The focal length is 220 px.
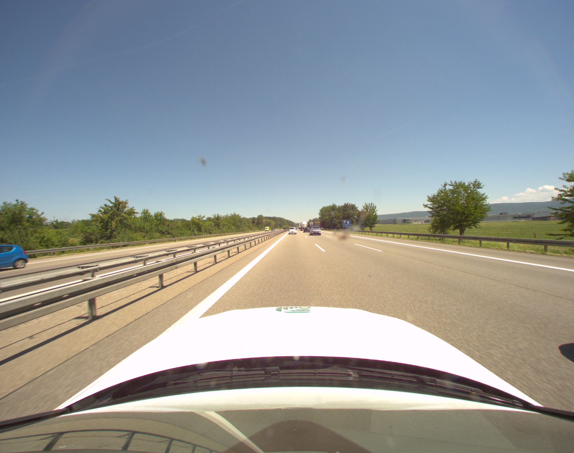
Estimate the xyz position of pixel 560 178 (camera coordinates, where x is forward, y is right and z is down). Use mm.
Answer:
(13893, 17965, -3132)

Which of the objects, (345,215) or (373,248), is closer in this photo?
(373,248)

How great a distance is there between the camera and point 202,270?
8.09 meters

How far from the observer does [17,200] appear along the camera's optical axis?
2020 cm

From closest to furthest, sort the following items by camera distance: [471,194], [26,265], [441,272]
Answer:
[441,272] → [26,265] → [471,194]

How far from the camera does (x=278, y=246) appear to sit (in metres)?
17.3

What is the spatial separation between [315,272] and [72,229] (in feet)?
107

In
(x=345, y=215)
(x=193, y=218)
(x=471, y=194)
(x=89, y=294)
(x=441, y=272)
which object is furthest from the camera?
(x=345, y=215)

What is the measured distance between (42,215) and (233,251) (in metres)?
22.7

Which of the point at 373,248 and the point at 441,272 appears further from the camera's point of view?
the point at 373,248

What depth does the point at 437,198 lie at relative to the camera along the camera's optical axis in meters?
25.4

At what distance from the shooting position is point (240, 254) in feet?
42.6

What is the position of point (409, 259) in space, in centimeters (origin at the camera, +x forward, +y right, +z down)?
(975, 555, 149)

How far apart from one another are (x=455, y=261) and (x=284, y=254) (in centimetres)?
795

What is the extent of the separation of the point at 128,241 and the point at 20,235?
1210 centimetres

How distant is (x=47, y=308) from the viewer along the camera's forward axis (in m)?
2.93

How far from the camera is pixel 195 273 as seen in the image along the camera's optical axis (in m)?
7.69

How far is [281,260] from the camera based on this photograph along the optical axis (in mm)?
9840

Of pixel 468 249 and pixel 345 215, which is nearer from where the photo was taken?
pixel 468 249

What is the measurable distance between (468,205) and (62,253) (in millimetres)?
35688

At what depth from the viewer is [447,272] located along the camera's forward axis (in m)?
6.99

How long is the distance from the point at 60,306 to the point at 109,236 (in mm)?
33759

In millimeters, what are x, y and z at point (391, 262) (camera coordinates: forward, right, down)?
(8886, 4319, 1489)
